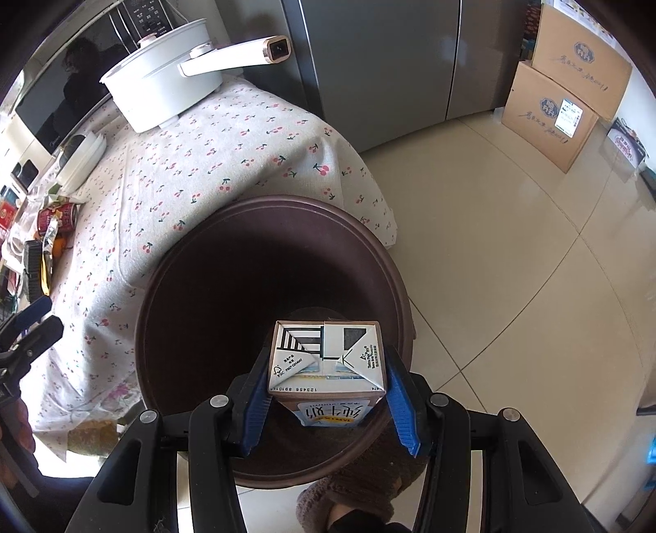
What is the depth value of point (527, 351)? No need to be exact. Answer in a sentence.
It's about 40 cm away.

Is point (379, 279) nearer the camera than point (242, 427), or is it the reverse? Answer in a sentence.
The nearer one is point (242, 427).

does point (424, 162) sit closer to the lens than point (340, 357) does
No

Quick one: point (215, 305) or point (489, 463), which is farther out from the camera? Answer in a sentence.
Point (215, 305) is the more distant one.

